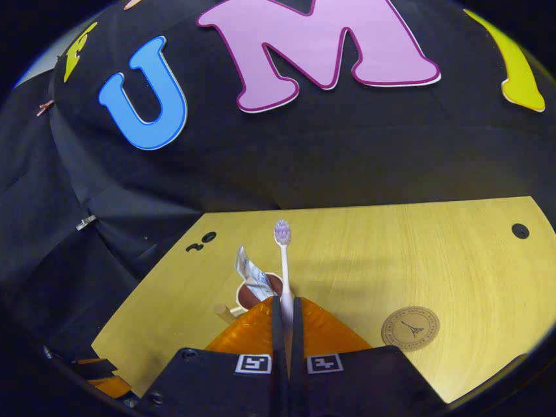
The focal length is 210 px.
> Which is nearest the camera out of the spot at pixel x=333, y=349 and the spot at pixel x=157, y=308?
spot at pixel x=333, y=349
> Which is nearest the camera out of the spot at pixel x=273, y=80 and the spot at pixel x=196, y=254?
spot at pixel x=273, y=80
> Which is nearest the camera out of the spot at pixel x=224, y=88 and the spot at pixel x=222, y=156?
spot at pixel x=224, y=88
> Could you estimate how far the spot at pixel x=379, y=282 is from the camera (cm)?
31.4
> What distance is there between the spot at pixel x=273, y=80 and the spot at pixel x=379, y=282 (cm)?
43.5
